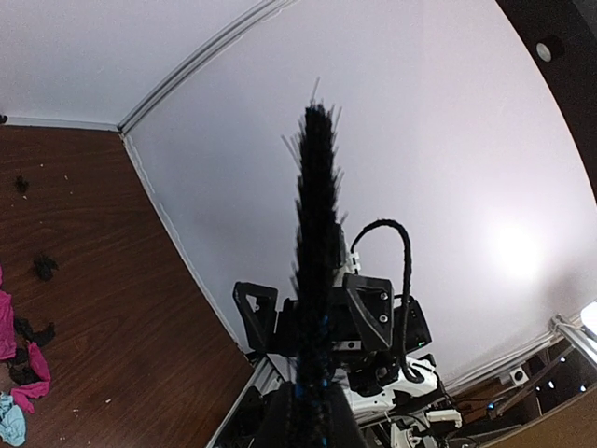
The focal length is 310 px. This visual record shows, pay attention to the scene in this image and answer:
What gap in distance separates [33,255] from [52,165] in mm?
201

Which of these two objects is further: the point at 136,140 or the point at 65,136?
the point at 136,140

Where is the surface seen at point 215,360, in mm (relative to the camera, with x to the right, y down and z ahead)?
(-197, 277, 629)

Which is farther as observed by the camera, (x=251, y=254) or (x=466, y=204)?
(x=251, y=254)

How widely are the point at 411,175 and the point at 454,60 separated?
28.1 centimetres

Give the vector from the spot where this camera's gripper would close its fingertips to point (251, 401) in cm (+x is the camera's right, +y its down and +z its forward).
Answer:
(-12.5, 32.4, 53.7)

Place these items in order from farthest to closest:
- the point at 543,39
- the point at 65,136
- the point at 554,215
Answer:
the point at 543,39 → the point at 554,215 → the point at 65,136

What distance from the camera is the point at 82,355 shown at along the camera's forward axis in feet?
1.21

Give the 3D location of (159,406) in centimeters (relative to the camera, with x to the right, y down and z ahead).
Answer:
(-25.0, 29.6, 44.3)

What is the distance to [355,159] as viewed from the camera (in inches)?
25.41

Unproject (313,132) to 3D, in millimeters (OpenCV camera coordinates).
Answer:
(2, -29, 88)

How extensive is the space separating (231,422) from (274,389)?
20.9cm

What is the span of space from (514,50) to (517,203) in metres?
0.35

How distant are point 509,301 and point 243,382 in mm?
656

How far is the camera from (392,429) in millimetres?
1163

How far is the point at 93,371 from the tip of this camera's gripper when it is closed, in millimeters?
454

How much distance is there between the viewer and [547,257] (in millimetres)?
591

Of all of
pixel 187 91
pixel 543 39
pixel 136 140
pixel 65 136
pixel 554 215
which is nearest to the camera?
pixel 65 136

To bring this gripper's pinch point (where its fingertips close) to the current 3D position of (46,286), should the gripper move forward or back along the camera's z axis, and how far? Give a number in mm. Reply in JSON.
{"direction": "forward", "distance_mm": 271}

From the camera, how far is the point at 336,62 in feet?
2.00

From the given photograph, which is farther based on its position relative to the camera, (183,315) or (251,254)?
(251,254)

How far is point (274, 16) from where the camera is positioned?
0.61 m

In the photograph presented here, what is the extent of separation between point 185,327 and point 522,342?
0.81 meters

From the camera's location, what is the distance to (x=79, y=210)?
0.49 m

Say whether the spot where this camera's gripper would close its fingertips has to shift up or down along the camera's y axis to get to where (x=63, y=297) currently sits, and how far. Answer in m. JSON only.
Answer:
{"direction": "down", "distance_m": 0.047}

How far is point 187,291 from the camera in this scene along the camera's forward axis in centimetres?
66.7

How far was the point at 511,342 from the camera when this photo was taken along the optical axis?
25.39 inches
